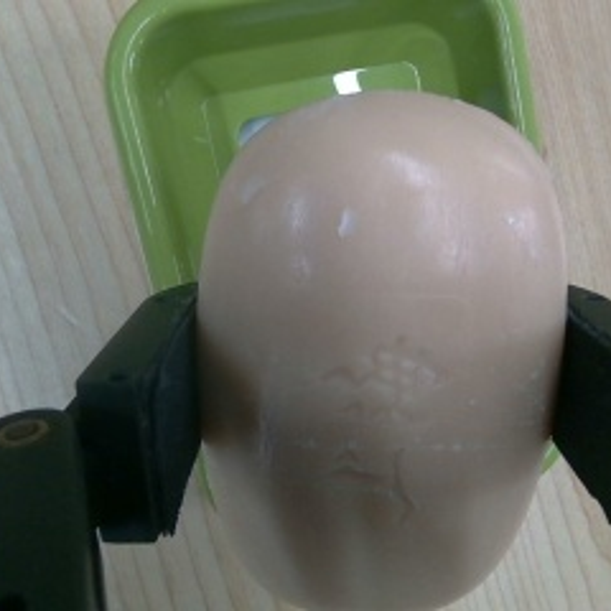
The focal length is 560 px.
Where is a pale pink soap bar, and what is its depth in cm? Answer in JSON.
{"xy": [383, 271], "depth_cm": 7.2}
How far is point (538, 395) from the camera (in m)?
0.08
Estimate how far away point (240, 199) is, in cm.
7.7
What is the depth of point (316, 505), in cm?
8.1
